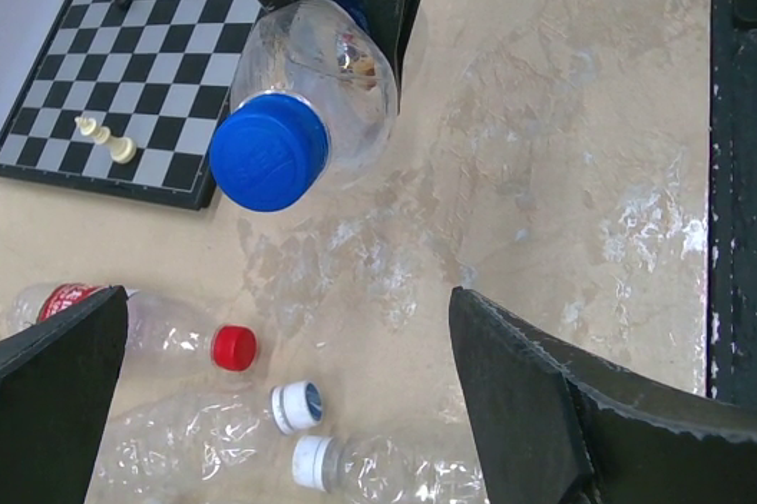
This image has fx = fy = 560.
### What's the along-axis gap between the gripper tips and the bottle at (x=179, y=443)?
4.9 centimetres

### From the wrist camera, does the bottle at (x=179, y=443) show up left or right of the gripper?
left

### In the approach direction, what's the distance between the fingertips and the blue cap at (x=268, y=152)?
4.0 centimetres

### Relative to the gripper, how far over to the left or right is the blue cap at (x=268, y=152)?
0.6 centimetres to the left

